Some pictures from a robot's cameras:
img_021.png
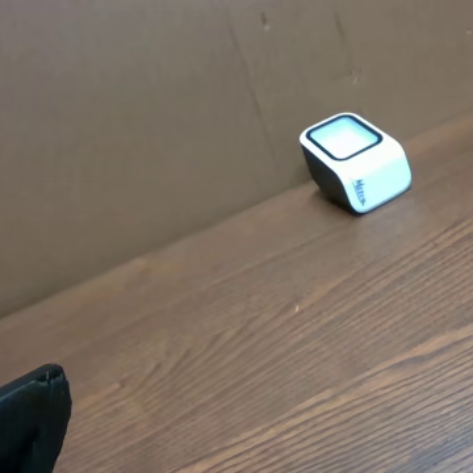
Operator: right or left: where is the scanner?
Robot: right
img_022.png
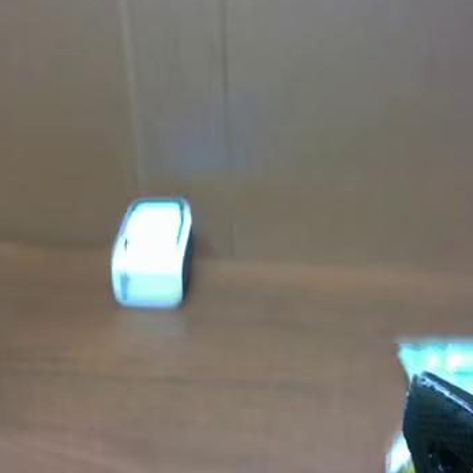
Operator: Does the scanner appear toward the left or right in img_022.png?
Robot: left
